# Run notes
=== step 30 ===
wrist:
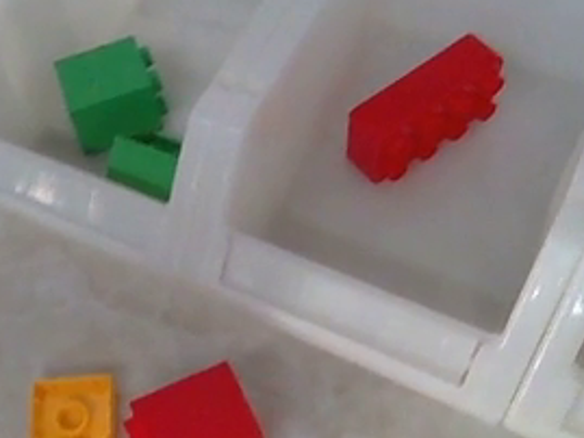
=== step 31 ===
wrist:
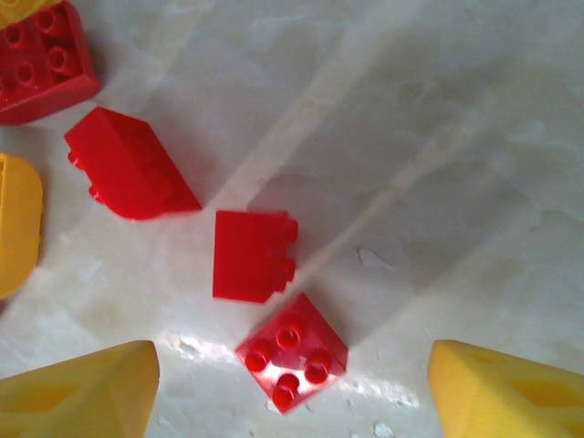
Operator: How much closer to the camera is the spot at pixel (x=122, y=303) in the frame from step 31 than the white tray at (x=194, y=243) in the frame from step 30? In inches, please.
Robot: 6 inches
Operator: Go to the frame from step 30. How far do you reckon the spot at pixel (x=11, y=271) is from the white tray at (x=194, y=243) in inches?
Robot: 4 inches
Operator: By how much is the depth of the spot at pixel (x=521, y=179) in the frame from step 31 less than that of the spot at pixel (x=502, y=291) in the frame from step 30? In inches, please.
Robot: 8 inches
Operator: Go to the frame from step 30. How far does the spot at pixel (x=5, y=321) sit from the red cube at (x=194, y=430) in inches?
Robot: 4 inches
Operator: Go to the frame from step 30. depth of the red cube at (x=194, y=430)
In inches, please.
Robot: 11 inches
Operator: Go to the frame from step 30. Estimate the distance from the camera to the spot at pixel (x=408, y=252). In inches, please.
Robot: 14 inches
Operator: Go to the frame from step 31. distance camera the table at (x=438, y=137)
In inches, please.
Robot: 5 inches
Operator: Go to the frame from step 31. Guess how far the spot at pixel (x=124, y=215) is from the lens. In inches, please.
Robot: 5 inches
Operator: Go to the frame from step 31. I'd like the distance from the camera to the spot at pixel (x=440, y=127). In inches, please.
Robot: 5 inches
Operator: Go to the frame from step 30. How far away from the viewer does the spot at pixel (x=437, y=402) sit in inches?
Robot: 13 inches
